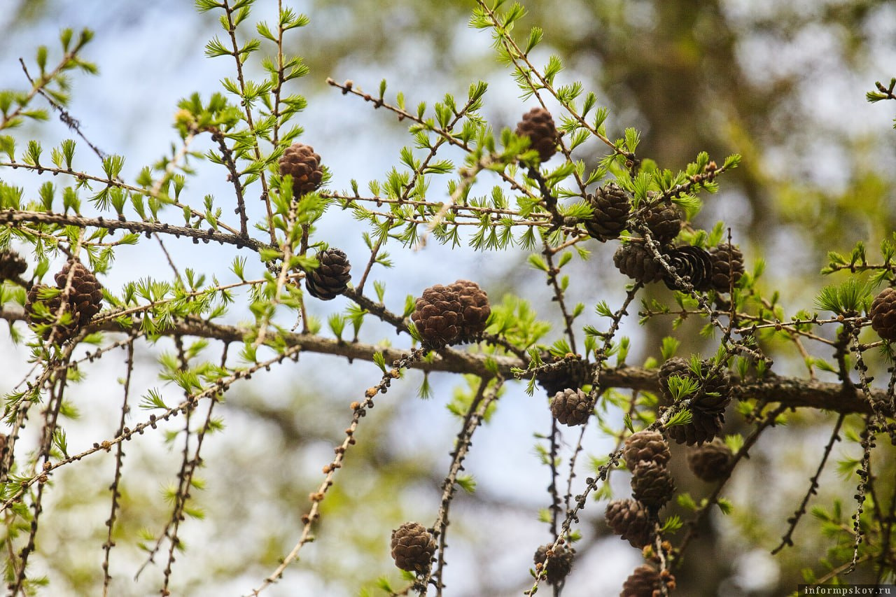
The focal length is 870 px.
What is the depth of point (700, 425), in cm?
41.6
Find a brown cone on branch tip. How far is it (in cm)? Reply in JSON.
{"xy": [451, 313], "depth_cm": 42.5}
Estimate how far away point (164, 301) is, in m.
0.418
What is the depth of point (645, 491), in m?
0.422
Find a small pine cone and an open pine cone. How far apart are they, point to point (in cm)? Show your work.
Small pine cone: at (82, 290), depth ~ 40.8 cm
Open pine cone: at (540, 131), depth ~ 37.9 cm
Difference across the image ~ 22.2 cm
Depth difference = 40.8 - 37.9 = 2.9 cm
Distance = sqrt(difference across the image**2 + depth difference**2) = sqrt(22.2**2 + 2.9**2) = 22.4 cm
